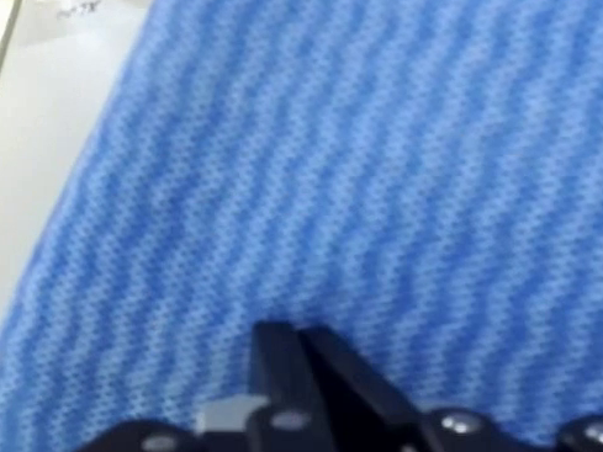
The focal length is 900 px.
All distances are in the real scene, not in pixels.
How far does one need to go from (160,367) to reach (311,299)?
0.029 metres

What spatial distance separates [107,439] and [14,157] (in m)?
0.128

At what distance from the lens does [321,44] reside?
0.516ft

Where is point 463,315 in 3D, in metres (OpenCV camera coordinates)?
(0.026, 0.015, 0.155)

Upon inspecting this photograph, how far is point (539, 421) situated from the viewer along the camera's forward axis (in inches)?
6.20

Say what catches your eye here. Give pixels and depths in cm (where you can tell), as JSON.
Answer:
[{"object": "back panel", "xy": [14, 149], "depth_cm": 22.7}, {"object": "towel", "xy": [458, 111]}]

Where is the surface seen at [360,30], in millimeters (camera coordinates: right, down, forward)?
(9, -33, 158)

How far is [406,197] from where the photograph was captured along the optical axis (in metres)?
0.152

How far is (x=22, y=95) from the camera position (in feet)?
0.794

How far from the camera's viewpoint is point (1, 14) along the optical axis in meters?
0.270

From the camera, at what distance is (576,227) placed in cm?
15.1

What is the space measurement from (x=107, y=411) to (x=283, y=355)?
0.108 ft

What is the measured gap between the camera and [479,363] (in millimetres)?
157

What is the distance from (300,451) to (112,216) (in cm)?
5.4

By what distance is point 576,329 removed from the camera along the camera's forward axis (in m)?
0.153
